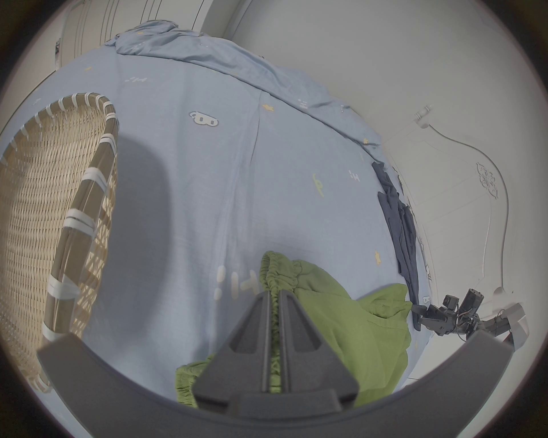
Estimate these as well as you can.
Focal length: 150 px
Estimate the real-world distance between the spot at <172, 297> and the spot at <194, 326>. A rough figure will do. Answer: 3 centimeters
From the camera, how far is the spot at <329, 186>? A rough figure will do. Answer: 30 centimeters
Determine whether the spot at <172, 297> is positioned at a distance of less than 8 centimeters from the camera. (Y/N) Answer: N
